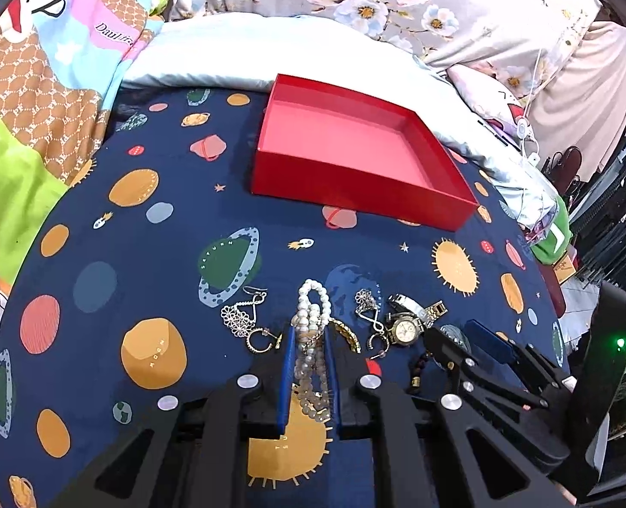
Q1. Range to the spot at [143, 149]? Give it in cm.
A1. roughly 23.7 cm

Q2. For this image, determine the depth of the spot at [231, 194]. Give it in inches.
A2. roughly 9.0 in

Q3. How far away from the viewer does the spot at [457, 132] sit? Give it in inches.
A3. roughly 18.3 in

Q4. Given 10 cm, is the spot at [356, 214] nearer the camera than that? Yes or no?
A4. no

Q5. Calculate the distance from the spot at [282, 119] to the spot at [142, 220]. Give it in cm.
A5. roughly 23.4 cm

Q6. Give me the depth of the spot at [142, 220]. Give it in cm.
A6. roughly 18.7 cm

